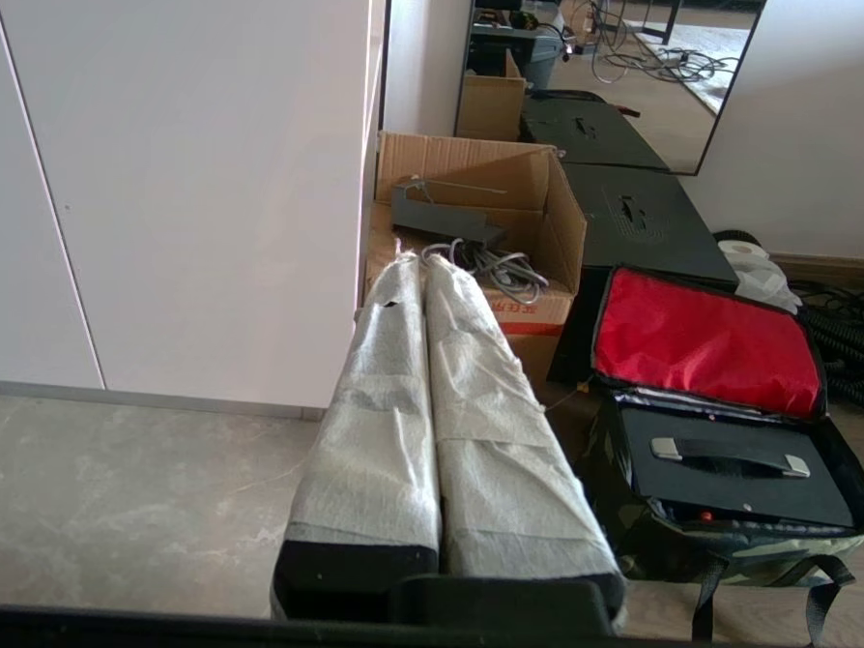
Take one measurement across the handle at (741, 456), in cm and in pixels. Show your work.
True size ≈ 19.5 cm
Opposite edges: (651, 444), (807, 466)
Apparent size = √((807 - 651)² + (466 - 444)²) = 158 px
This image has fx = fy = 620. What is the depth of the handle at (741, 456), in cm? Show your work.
Distance from the camera = focal length × true size / apparent size = 620 × 19.5 / 158 = 76.5 cm
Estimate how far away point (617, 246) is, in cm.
99.5
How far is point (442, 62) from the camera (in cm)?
116.2
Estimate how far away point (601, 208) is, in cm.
109.6
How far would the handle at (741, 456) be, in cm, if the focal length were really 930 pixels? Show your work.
Distance from the camera = focal length × true size / apparent size = 930 × 19.5 / 158 = 114.8 cm
